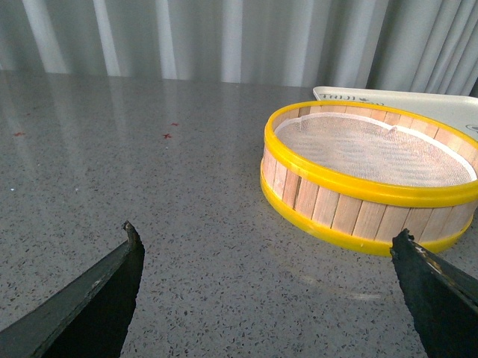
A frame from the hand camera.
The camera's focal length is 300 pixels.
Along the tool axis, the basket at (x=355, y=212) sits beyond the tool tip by 4.5 inches.
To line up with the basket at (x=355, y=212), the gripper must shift right.
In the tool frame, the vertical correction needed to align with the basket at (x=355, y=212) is 2.7 inches down.
